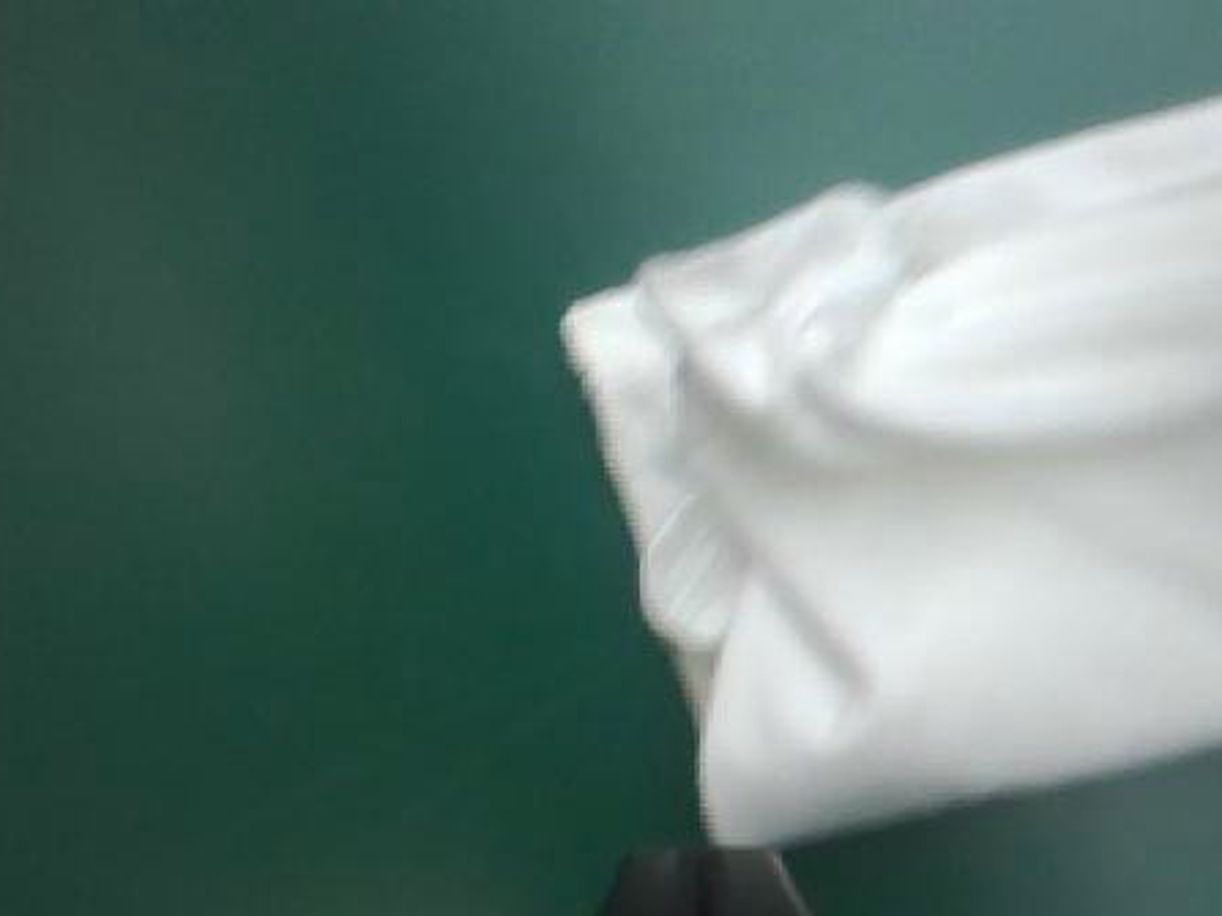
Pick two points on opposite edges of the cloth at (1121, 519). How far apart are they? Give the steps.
Real size ≈ 14.2 cm
Opposite edges: (1032, 150), (1178, 754)
Size in pixels = √((1178 − 1032)² + (754 − 150)²) = 621 px
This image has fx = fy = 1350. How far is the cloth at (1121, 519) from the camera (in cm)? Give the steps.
Depth = focal length × real size ÷ size in pixels = 1350 × 14.2 ÷ 621 = 30.9 cm
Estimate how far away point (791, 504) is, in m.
0.313
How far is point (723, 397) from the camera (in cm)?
31.2
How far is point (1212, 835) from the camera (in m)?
0.297
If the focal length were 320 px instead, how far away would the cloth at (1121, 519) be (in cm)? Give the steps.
Depth = focal length × real size ÷ size in pixels = 320 × 14.2 ÷ 621 = 7.3 cm
